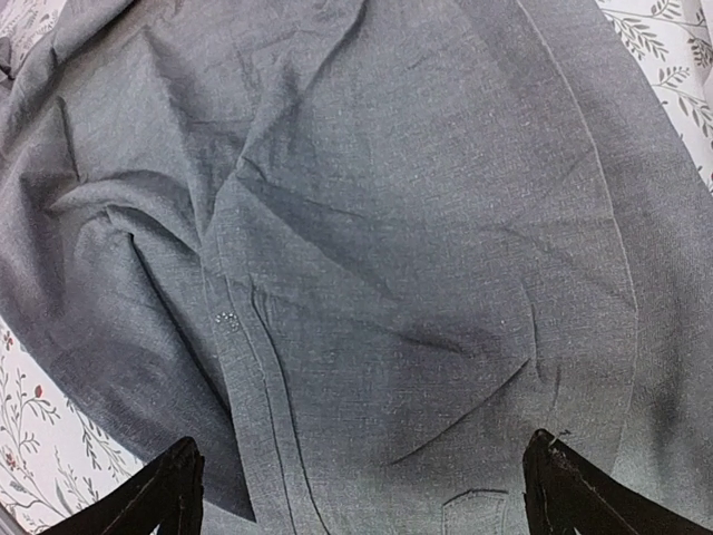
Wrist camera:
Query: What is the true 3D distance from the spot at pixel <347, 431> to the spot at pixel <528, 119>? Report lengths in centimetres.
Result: around 15.0 centimetres
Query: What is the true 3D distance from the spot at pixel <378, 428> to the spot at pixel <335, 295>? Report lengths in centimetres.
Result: around 5.4 centimetres
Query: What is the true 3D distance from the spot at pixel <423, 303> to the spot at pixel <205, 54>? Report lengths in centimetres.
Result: around 18.1 centimetres
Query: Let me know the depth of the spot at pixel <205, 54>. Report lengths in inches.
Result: around 7.2 inches
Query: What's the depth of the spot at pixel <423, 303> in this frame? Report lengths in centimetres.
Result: around 14.6 centimetres
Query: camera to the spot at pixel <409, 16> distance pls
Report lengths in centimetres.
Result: around 16.4 centimetres
